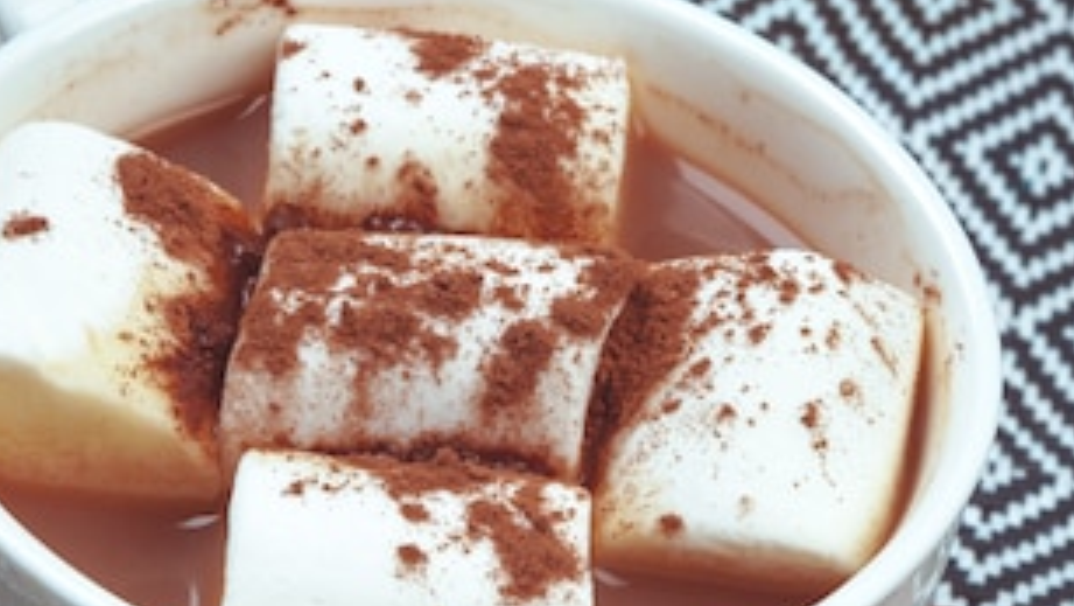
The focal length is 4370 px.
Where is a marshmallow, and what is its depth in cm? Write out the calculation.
Pixel: (421, 348)
Endpoints: (232, 359), (606, 334)
Apparent span = √((606 − 232)² + (359 − 334)²) = 375 px
Real span ≈ 3.4 cm
Distance = focal length × real span ÷ apparent span = 4370 × 3.4 ÷ 375 = 39.6 cm
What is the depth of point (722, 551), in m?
0.388
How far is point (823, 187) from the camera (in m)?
0.421
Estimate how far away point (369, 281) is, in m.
0.393
